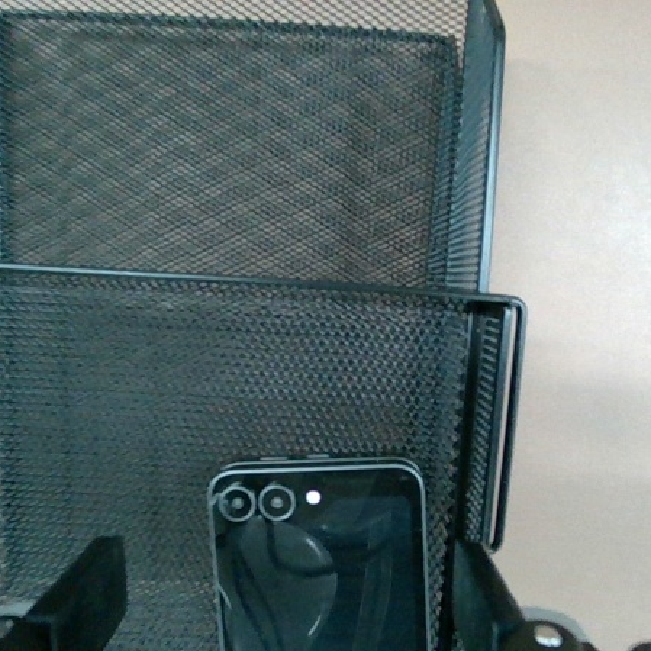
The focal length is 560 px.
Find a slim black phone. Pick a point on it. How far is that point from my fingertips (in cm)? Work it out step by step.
Where the fingertips would meet: pixel (295, 554), depth ≈ 16.4 cm
Slim black phone: pixel (318, 537), depth ≈ 18.5 cm
Forward = object depth − fingertip depth = 18.5 − 16.4 = 2.1 cm
Right of the fingertips ≈ 0.6 cm
Down from the fingertips ≈ 0.2 cm
Total distance = √(forward² + right² + down²) = √(2.1² + 0.6² + 0.2²) = 2.2 cm
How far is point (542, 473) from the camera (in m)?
0.33
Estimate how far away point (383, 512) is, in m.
0.18
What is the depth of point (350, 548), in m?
0.18
